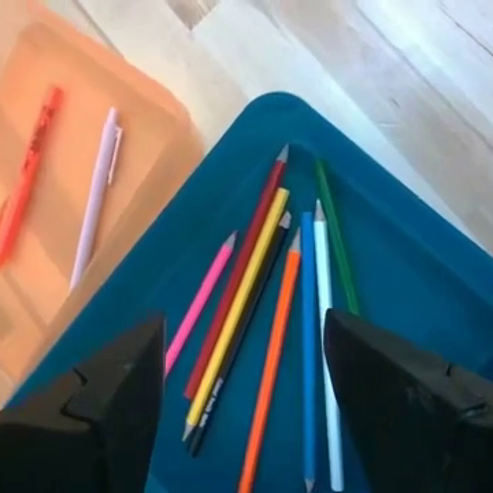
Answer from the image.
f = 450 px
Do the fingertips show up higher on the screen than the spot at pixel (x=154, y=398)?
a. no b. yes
b
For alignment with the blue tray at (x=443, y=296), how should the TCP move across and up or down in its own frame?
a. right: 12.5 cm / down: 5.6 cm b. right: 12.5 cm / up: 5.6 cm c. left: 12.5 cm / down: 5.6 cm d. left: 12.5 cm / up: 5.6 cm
a
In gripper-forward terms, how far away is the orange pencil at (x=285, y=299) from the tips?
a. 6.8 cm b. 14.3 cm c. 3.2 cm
b
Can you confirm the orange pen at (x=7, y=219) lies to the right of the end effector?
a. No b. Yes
a
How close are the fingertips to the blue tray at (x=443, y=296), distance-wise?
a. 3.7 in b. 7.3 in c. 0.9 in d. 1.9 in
b
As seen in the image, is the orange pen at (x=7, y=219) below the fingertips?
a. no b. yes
a
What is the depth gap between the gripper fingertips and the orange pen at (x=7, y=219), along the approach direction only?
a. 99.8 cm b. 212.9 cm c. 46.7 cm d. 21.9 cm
d
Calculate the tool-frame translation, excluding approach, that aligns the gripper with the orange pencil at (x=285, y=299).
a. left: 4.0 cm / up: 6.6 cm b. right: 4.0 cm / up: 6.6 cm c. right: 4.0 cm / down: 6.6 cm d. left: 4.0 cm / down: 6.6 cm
c
